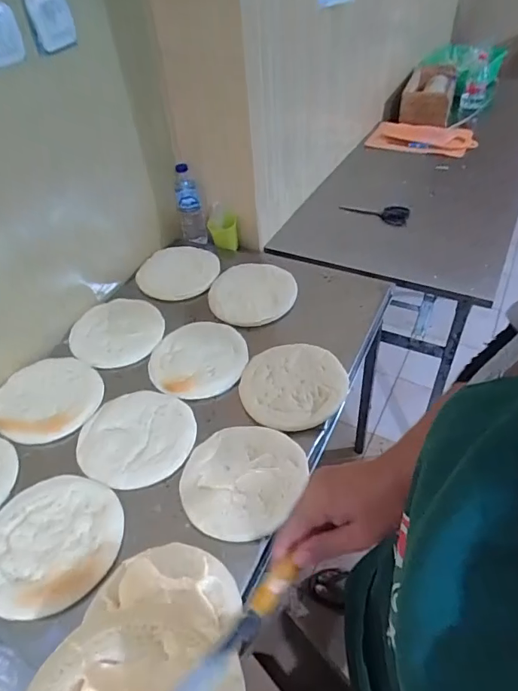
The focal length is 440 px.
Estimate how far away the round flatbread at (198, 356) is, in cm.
90.9
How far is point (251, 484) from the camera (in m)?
0.70
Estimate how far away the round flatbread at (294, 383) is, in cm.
84.1
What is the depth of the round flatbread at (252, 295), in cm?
103.5
